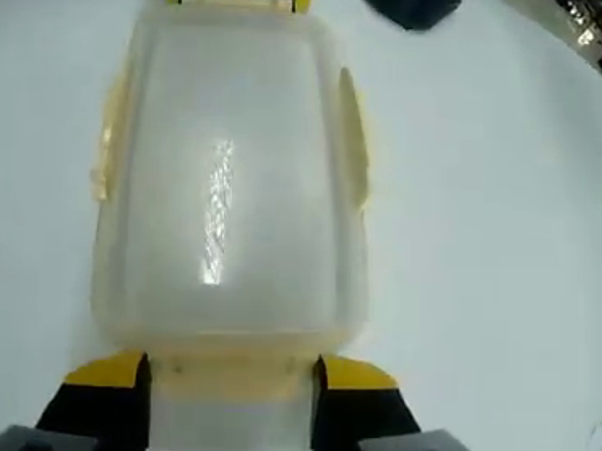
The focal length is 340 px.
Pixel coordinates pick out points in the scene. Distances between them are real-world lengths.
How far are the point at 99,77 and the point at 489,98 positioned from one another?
257 millimetres

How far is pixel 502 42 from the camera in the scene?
25.0 centimetres

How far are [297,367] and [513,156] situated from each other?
201 mm

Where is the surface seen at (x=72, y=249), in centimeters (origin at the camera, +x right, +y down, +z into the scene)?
(-9.4, 1.2, 12.0)

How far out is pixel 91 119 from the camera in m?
0.134

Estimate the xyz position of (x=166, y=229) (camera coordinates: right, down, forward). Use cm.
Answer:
(-5.3, 0.2, 12.7)

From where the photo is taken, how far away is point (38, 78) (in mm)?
129

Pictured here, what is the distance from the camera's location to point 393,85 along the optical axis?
0.617 feet

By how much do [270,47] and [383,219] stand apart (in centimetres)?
10.2

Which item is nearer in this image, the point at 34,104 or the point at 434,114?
the point at 34,104

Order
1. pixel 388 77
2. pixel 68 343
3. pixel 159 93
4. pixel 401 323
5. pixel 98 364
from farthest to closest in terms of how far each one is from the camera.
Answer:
pixel 388 77 > pixel 401 323 > pixel 159 93 > pixel 68 343 > pixel 98 364

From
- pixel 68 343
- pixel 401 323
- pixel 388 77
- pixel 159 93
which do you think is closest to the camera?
pixel 68 343

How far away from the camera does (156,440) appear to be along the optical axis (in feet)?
0.367

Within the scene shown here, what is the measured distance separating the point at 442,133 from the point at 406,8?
9.2 centimetres

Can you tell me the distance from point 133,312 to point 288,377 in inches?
2.46

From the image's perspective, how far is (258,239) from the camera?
0.134 meters

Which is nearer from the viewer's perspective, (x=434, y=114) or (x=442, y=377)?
(x=442, y=377)

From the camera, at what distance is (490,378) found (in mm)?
162

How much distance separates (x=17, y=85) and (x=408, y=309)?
0.235 m

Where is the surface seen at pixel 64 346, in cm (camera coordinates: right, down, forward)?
(-9.3, 5.4, 11.0)

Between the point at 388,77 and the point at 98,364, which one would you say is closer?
the point at 98,364

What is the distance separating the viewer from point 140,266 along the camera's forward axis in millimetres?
120

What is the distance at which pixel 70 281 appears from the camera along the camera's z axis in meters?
0.117
